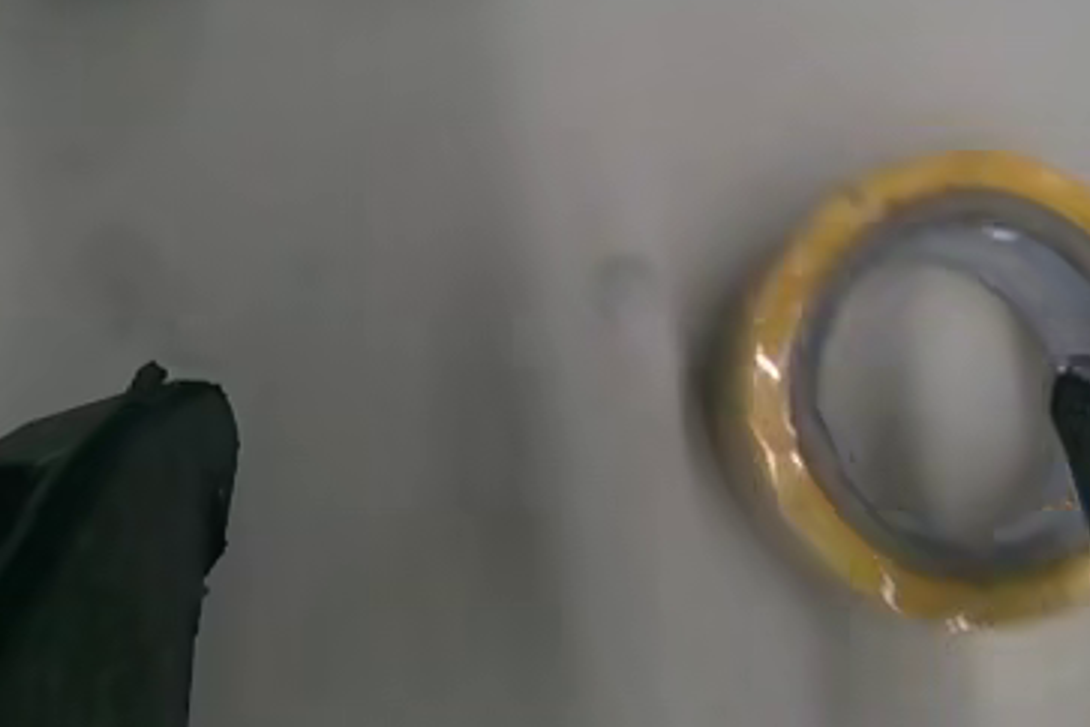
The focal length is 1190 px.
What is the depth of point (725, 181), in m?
0.132
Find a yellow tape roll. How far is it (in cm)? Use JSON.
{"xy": [893, 572], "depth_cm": 11.2}
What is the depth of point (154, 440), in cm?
8.3
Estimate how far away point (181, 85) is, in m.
0.131
